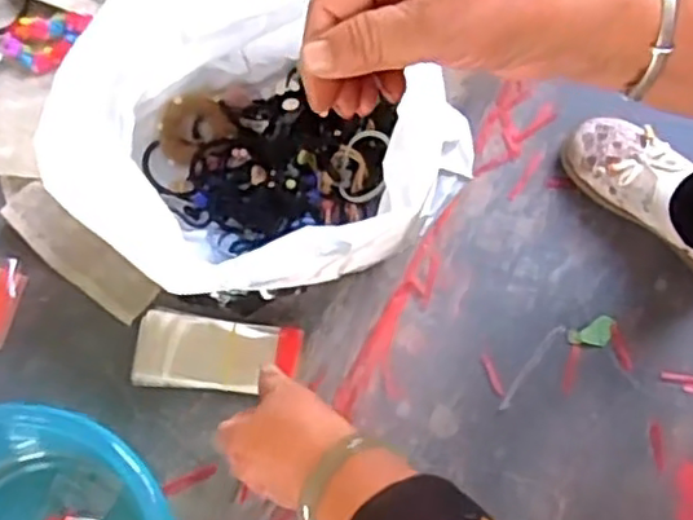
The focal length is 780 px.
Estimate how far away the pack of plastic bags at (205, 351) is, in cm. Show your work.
Endpoints: (134, 345), (297, 369)
Actual size ≈ 13.2 cm
Size in pixels = sqrt((297 - 134)^2 + (369 - 345)^2) = 165 px
Depth = focal length * actual size / size in pixels = 780 * 13.2 / 165 = 62.4 cm
